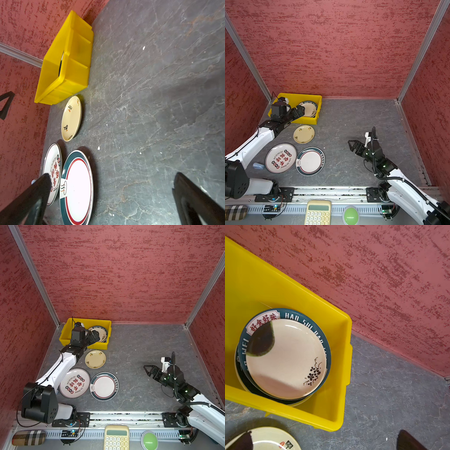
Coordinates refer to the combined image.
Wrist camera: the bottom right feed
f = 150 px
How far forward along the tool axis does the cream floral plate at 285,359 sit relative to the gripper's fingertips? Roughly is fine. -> 0.20 m
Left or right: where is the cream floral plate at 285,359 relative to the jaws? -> left
